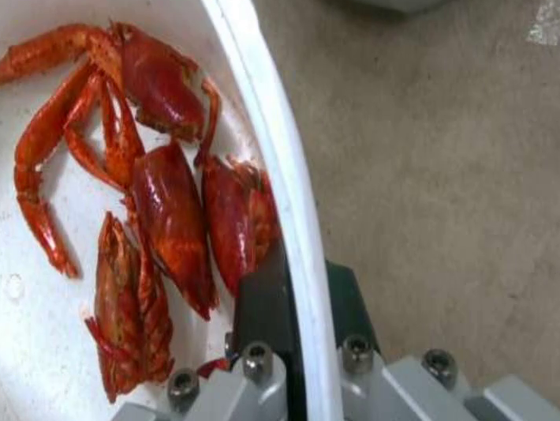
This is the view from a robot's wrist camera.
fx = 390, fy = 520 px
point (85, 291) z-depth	19.4 cm.
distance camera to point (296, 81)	73.9 cm.
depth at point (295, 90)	74.1 cm.
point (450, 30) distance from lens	67.6 cm.
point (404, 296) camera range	69.4 cm.
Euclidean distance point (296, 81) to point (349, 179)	17.1 cm.
